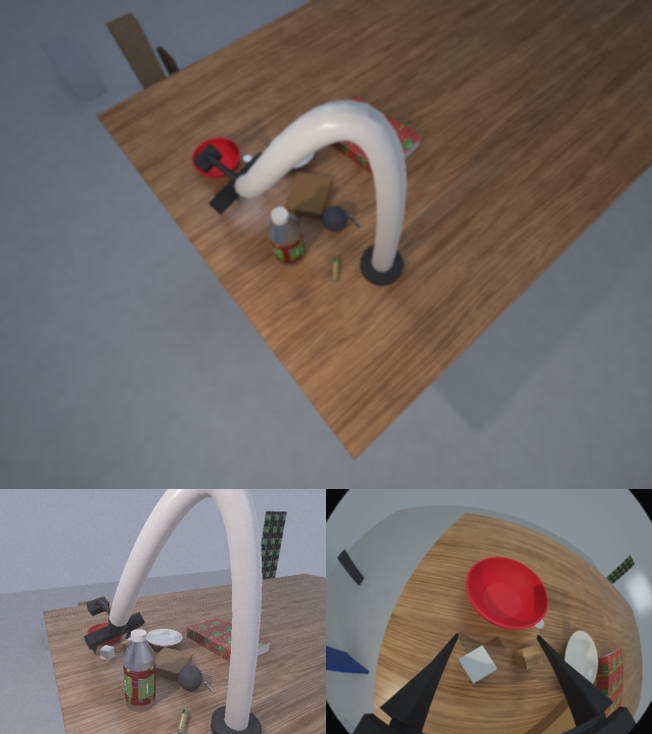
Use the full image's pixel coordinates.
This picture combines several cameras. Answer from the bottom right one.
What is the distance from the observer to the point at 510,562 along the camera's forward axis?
0.564 feet

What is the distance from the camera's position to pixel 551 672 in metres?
0.141

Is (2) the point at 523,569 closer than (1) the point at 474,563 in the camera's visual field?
Yes

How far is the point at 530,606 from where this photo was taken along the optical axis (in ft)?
0.551

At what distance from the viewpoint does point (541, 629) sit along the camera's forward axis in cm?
17.0

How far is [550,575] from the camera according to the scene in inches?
9.42

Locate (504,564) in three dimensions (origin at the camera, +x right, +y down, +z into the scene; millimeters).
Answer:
(25, -76, 175)

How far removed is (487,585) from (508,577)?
4.0 centimetres

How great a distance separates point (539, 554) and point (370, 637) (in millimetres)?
1595

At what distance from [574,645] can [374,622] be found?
1.623 metres

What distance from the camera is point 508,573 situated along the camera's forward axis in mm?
184

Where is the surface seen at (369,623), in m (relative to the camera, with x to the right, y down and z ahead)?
(-1.396, 0.138, 0.821)

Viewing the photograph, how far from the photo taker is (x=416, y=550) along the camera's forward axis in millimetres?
1404

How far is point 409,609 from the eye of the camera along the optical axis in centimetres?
14.0

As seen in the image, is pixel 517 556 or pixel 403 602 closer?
pixel 403 602

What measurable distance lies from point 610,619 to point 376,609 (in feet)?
6.317

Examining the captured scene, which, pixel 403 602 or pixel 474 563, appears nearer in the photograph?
pixel 403 602
